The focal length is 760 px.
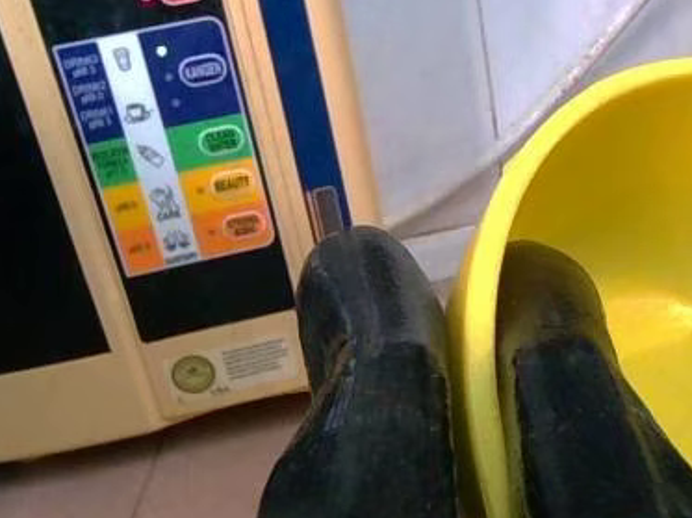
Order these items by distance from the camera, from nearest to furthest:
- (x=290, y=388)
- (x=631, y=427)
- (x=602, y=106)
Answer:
(x=631, y=427) → (x=602, y=106) → (x=290, y=388)

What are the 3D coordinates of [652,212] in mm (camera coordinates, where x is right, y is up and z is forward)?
(57, 9, 135)

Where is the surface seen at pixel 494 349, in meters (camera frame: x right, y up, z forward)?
(0.015, -0.009, 0.075)

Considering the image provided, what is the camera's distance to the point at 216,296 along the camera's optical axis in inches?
13.50

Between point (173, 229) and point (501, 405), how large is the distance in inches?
10.95

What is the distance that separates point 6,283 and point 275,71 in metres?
0.15

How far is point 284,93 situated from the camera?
0.32 metres

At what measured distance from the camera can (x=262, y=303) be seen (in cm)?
34.7

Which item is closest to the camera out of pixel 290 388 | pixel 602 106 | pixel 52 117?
pixel 602 106

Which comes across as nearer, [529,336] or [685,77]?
[529,336]

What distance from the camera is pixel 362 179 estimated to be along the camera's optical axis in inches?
13.50

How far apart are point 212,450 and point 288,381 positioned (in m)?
0.06

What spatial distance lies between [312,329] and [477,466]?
2.7cm

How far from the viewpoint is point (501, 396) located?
0.07 meters

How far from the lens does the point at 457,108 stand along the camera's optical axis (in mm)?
496

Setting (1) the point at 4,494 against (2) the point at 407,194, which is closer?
(1) the point at 4,494

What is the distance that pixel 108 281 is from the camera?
1.103ft

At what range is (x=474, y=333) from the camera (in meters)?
0.07

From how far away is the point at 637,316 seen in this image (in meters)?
0.14

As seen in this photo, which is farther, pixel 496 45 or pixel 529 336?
pixel 496 45

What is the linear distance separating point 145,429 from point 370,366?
1.033 ft

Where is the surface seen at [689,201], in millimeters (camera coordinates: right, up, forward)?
(65, 11, 136)
